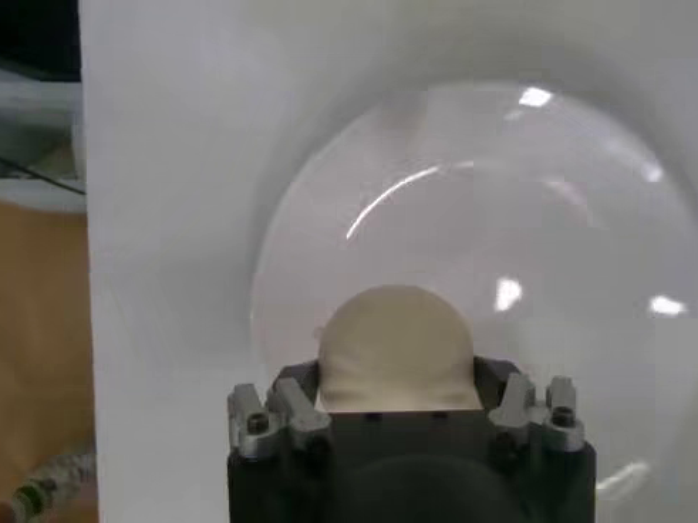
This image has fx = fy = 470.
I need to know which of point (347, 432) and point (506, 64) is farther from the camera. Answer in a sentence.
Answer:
I think point (506, 64).
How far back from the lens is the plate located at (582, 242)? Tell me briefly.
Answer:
12.8 inches, roughly.
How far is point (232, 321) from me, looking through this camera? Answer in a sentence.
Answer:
Point (232, 321) sits about 13.6 inches away.
